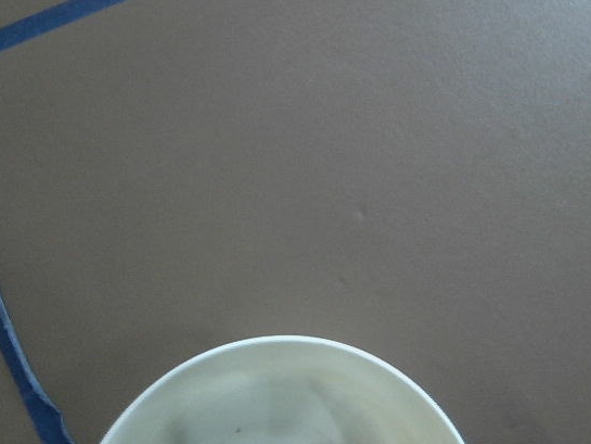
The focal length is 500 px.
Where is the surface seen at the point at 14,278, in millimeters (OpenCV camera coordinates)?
(-108, 22, 192)

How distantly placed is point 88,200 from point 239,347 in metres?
0.095

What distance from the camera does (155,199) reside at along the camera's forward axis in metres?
0.205

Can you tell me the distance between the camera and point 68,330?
0.190m

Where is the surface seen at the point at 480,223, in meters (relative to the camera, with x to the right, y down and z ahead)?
(0.080, 0.001, 0.218)

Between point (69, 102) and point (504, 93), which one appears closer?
point (69, 102)

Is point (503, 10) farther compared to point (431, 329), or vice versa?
point (503, 10)

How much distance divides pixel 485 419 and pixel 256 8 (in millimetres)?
200

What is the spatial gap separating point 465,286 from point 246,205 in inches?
3.83

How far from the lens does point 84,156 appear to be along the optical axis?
206 millimetres

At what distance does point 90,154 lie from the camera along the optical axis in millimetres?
206

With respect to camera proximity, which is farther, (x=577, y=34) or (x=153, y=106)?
(x=577, y=34)

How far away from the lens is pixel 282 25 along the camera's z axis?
0.228 meters

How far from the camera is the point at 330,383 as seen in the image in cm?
19.0

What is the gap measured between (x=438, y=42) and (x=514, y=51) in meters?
0.037

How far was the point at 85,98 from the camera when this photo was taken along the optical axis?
212 mm

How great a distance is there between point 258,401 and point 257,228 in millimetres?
68

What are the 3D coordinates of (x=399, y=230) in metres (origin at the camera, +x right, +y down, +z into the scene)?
(0.044, 0.004, 0.213)

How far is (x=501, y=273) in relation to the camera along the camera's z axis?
0.701 feet

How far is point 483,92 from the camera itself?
232mm

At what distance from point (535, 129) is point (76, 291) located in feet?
0.684
